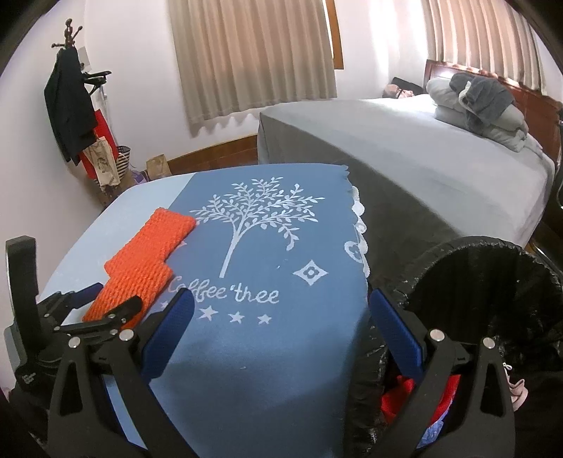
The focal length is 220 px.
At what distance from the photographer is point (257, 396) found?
127 mm

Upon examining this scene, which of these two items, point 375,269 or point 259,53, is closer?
point 375,269

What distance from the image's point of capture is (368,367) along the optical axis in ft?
0.39

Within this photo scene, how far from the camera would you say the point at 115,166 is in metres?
1.10

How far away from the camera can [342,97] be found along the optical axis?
2.06 meters

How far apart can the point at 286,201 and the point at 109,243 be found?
339mm

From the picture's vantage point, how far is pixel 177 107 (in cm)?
160.9

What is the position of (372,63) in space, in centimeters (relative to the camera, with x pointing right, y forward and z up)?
(110.2, 187.7, 204.6)

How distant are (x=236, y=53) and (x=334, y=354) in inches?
86.19

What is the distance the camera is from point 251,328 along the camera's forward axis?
17.6cm

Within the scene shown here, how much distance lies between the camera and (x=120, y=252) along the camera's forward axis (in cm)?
25.5

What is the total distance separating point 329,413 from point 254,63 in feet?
7.29

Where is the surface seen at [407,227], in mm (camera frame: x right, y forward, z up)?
(304, 460, 10)

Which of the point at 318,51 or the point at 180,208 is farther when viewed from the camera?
the point at 318,51

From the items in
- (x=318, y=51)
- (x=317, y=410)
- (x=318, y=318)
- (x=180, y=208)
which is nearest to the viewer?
(x=317, y=410)

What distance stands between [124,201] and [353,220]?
1.734 ft

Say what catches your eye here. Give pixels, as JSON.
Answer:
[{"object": "black bin", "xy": [493, 282]}]

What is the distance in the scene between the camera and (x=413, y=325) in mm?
71
